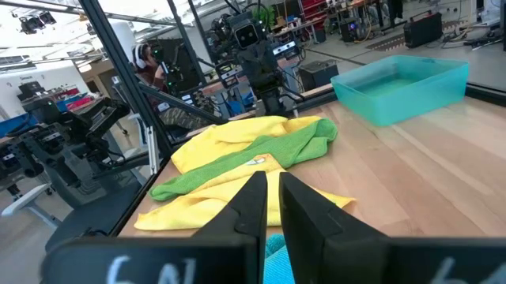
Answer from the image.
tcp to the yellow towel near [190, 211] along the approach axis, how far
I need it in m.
Approx. 0.266 meters.
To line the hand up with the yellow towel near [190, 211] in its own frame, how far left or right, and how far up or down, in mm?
Left: 116 millimeters, down: 205 millimeters.
